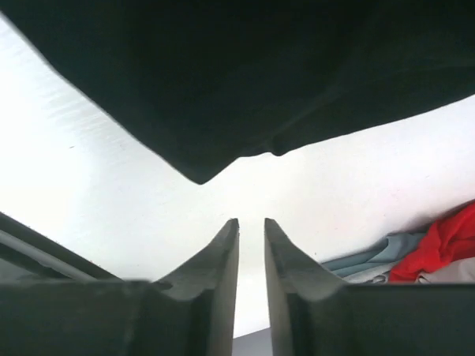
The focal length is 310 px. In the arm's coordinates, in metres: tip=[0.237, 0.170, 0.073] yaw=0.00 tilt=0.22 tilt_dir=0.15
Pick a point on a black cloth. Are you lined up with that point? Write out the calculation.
Black cloth: pixel (260, 67)
Going straight down, the gripper lands at: (228, 140)
Error right in the picture ≈ 0.013 m
Error up in the picture ≈ 0.060 m
Picture right, in the arm's axes = (cos(yaw), sin(yaw)) = (cos(0.00), sin(0.00)) = (1.000, 0.000)
Picture up, in the arm's axes = (-sin(yaw), cos(yaw)) = (0.000, 1.000)
Move = error right × picture right + error up × picture up = 0.013 × (1.000, 0.000) + 0.060 × (0.000, 1.000) = (0.013, 0.060) m
Goal = tip + move = (0.237, 0.170) + (0.013, 0.060) = (0.250, 0.230) m
Length of the move = √(0.013² + 0.060²) = 0.061 m
Lined up (within 0.02 m)? 0.061 ≥ 0.02, so no
